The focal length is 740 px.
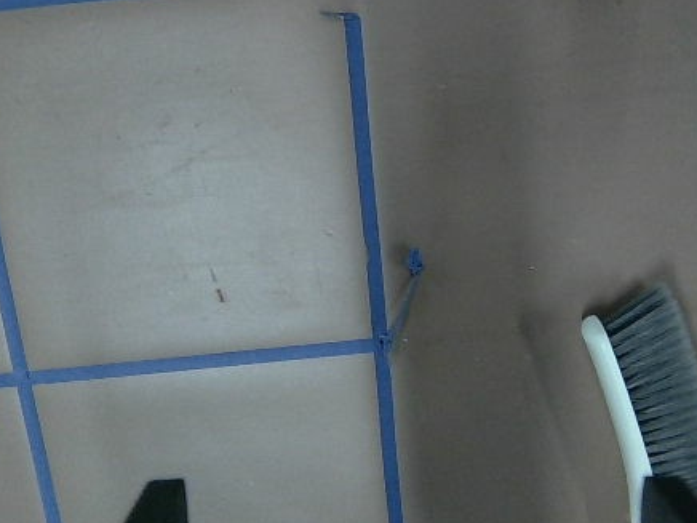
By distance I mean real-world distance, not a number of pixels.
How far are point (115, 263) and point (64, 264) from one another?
3.3 centimetres

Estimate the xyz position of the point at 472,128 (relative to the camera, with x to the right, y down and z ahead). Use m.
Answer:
(0.078, -0.083, 0.460)

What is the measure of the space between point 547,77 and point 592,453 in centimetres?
26.1

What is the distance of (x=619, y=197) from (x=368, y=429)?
228 mm

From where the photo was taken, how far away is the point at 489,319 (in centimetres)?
49.4

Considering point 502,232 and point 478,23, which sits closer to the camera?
point 478,23

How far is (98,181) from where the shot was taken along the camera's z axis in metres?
0.470

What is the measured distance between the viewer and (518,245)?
18.90 inches

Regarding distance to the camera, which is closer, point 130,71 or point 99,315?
point 130,71

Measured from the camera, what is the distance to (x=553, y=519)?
0.533 metres

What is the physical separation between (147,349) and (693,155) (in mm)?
375

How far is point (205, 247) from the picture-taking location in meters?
0.481

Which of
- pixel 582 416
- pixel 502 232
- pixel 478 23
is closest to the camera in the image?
pixel 478 23

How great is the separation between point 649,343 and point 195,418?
0.310 meters

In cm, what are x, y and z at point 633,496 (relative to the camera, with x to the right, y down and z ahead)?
(19.3, 15.9, 50.5)

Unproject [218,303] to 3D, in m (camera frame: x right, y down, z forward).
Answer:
(-0.086, 0.027, 0.492)

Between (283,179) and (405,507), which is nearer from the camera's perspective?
(283,179)

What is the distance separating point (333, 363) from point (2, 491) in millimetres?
250

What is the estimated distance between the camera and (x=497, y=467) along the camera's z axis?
52.3cm

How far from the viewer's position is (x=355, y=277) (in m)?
0.486

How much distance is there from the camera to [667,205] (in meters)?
0.472

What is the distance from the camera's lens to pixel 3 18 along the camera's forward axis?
0.444 metres

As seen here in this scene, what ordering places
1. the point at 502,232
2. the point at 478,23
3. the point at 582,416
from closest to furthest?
the point at 478,23, the point at 502,232, the point at 582,416
